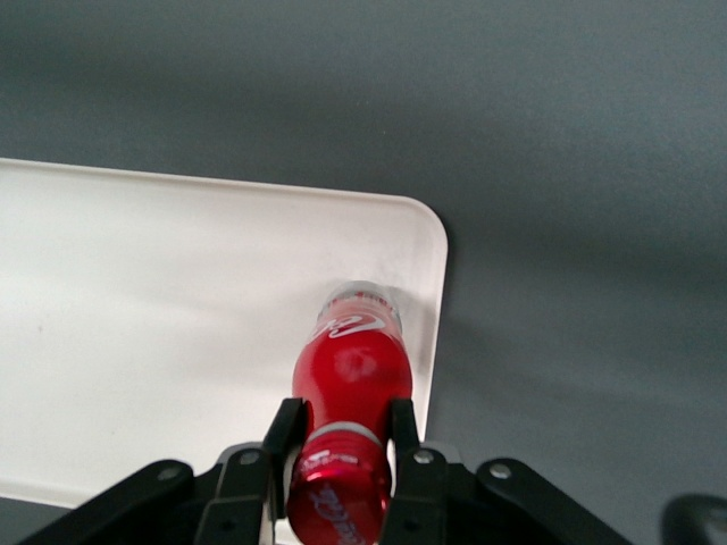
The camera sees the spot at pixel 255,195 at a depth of thirty-one centimetres.
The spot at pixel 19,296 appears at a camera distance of thirty-three centimetres.
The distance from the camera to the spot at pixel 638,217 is twenty-nine centimetres.
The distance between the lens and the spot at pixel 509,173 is twenty-nine centimetres.
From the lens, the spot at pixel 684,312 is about twenty-nine centimetres away.
